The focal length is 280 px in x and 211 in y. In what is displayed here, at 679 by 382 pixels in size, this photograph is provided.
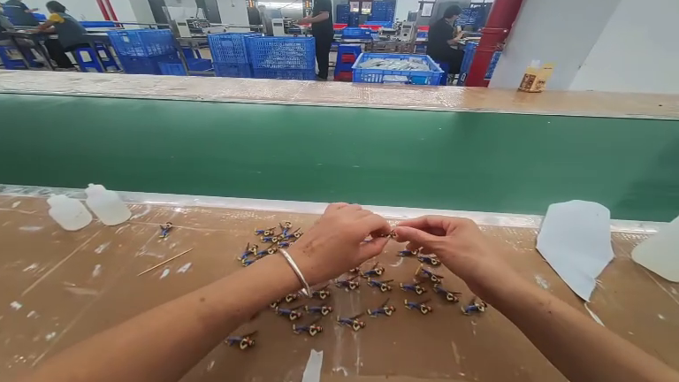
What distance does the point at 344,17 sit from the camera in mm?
4973

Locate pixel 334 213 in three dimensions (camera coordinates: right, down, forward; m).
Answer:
(-0.006, 0.031, 0.318)

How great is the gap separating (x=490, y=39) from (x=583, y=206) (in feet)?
4.973

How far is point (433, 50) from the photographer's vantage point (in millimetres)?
2447

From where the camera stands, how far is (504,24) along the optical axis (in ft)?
4.082

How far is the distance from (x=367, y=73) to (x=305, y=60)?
1350 mm

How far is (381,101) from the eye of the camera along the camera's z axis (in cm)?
92.3

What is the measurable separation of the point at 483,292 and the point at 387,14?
668.2 cm

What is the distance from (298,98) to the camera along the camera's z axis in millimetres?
948

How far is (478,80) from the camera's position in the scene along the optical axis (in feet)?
5.048

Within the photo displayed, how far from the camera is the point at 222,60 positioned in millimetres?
2397

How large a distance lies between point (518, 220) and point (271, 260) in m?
0.378

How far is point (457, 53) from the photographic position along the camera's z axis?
2.471m

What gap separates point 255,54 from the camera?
2199mm

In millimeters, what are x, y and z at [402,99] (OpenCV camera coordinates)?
(232, -436, 937)

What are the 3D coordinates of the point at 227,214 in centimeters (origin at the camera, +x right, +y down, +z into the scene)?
(-17.1, 4.5, 44.6)
